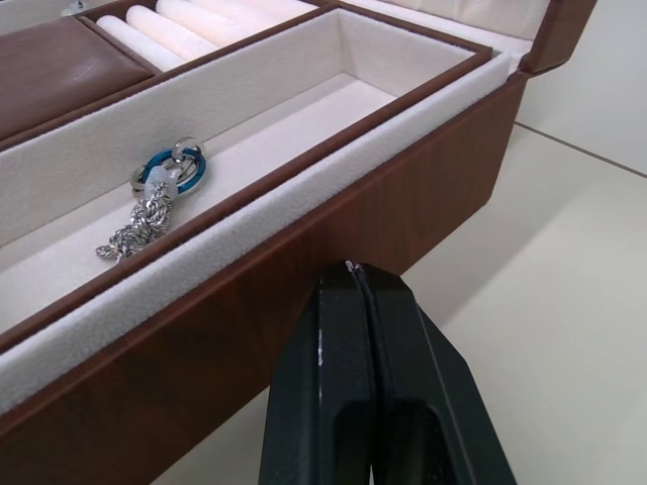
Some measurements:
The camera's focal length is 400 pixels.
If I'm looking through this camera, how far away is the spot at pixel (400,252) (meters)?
0.122 m.
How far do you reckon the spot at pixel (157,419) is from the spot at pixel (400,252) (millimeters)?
79 mm.
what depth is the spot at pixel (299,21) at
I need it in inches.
6.1 in.
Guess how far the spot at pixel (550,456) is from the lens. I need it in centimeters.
9.3 cm.
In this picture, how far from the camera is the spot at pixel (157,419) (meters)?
0.085 m.
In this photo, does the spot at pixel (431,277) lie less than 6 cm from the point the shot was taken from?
No.
